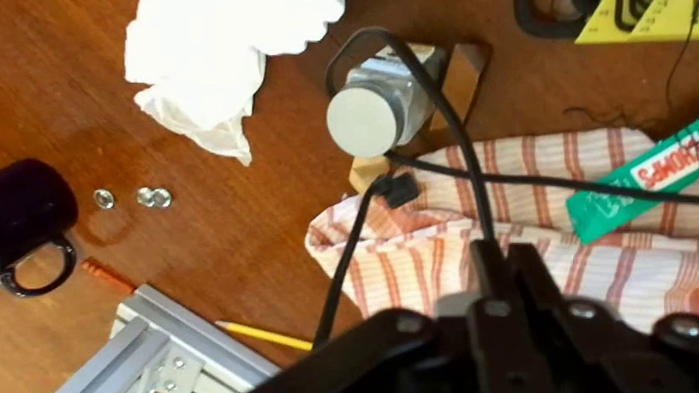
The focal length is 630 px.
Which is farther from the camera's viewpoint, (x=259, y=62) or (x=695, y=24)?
(x=259, y=62)

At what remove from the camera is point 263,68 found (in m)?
0.466

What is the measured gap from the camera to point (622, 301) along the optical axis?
38.6cm

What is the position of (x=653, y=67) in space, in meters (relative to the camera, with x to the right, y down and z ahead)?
(0.188, -0.080, 0.381)

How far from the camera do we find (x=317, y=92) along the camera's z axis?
47.9 cm

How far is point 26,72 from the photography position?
58.0 centimetres

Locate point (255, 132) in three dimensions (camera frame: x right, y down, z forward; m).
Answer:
(-0.076, -0.052, 0.517)

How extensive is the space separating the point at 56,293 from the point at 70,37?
30.9 centimetres

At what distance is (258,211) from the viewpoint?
0.552 m

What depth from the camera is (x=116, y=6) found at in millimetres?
513

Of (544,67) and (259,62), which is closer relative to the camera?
(544,67)

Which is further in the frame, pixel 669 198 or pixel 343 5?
pixel 343 5

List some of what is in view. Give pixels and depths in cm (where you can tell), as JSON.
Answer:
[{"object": "worktop", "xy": [260, 222], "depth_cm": 55.7}, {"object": "black cable", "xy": [464, 140]}]

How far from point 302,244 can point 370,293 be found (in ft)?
0.241

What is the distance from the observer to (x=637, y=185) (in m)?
0.388

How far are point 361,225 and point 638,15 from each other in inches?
9.70

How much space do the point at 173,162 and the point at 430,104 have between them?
0.259 metres

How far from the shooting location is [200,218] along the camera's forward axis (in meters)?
0.583
